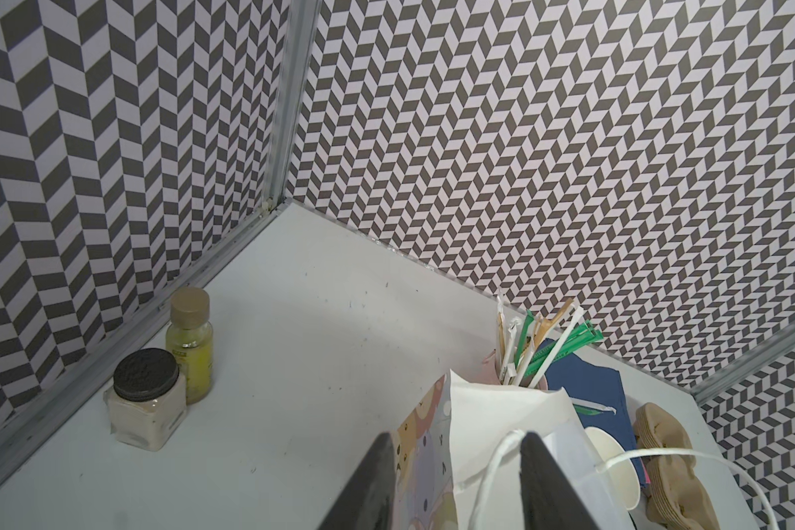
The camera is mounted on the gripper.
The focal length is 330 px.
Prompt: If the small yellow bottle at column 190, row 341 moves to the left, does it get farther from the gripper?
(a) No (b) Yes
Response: (b) Yes

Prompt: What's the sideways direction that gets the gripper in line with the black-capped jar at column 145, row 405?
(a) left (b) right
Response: (a) left

